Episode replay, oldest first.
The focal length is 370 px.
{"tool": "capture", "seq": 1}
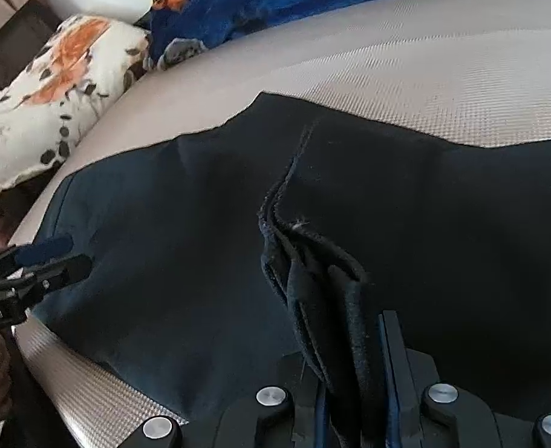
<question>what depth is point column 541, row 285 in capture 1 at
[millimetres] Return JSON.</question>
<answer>{"result_mm": 108}</answer>
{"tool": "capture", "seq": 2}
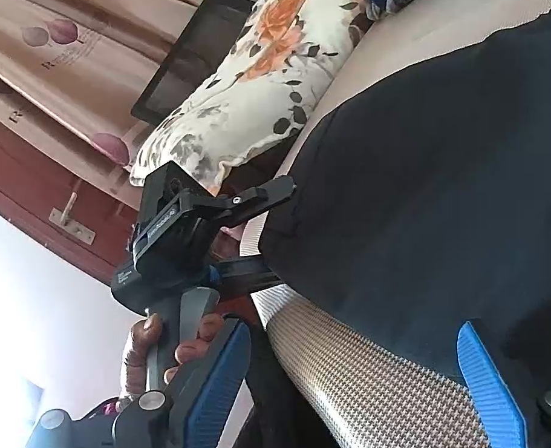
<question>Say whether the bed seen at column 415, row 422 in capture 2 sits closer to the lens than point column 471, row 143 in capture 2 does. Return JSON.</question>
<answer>{"result": true}</answer>
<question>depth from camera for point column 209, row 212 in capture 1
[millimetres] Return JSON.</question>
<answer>{"result_mm": 239}</answer>
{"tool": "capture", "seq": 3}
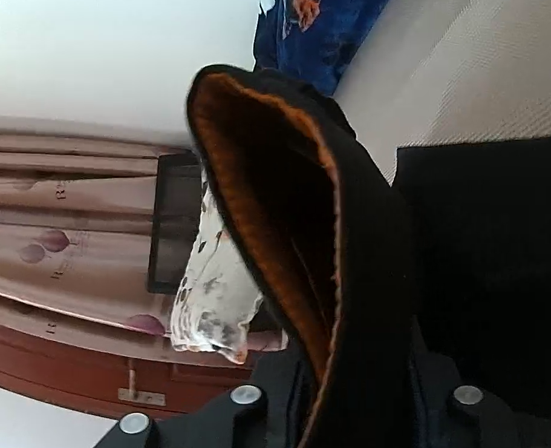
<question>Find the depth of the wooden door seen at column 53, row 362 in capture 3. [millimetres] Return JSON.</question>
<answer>{"result_mm": 1155}</answer>
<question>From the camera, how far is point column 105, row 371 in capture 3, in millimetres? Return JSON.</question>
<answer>{"result_mm": 1194}</answer>
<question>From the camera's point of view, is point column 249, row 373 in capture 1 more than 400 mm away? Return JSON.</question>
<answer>{"result": false}</answer>
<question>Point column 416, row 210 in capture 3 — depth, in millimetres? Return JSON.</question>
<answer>{"result_mm": 218}</answer>
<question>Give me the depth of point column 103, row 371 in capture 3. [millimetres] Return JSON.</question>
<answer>{"result_mm": 1192}</answer>
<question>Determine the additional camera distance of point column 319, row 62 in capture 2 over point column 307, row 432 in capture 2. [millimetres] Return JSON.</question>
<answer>{"result_mm": 461}</answer>
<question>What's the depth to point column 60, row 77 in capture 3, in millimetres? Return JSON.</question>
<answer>{"result_mm": 904}</answer>
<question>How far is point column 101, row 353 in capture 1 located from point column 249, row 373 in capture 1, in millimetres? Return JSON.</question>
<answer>{"result_mm": 128}</answer>
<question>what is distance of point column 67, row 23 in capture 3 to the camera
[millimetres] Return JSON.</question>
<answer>{"result_mm": 690}</answer>
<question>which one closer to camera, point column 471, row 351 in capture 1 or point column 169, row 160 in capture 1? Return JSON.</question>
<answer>{"result": "point column 471, row 351 in capture 1"}</answer>
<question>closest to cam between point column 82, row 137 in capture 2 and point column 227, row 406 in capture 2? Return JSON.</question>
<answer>{"result": "point column 227, row 406 in capture 2"}</answer>
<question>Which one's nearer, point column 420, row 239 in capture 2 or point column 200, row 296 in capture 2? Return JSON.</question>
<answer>{"result": "point column 420, row 239 in capture 2"}</answer>
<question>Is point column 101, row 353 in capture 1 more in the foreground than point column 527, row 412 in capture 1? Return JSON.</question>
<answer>{"result": false}</answer>
